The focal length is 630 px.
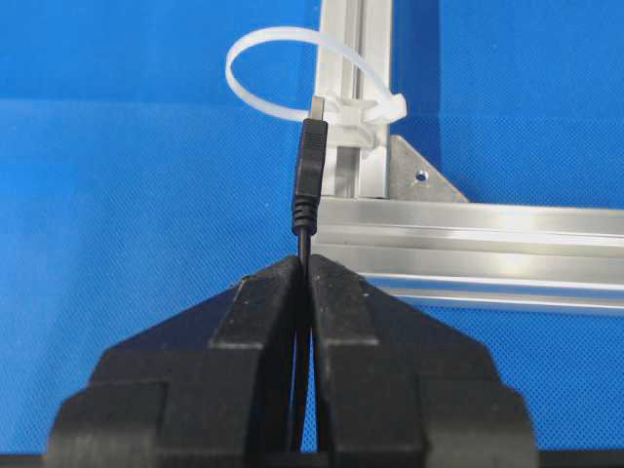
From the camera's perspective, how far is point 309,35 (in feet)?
0.626

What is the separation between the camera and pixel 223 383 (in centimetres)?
7.3

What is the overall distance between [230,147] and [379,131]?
69 mm

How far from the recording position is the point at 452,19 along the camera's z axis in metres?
0.291

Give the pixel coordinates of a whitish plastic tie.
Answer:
(283,73)

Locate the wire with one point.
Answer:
(309, 185)

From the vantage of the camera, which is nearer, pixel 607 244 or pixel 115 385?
pixel 115 385

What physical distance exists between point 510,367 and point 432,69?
13.5 cm

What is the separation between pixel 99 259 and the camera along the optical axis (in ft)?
0.818

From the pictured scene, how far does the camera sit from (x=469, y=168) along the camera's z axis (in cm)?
25.8

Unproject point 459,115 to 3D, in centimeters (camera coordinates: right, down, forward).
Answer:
(6.4, -5.4, 26.9)

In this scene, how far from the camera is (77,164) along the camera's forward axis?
269 millimetres

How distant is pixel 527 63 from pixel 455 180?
0.068 m

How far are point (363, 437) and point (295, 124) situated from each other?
0.217 meters

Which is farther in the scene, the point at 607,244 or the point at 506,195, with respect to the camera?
the point at 506,195

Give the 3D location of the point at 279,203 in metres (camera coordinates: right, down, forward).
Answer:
(-0.012, -0.016, 0.256)

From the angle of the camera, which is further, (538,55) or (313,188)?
(538,55)

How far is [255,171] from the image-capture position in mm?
263

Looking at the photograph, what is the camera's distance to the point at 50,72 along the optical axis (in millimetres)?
292
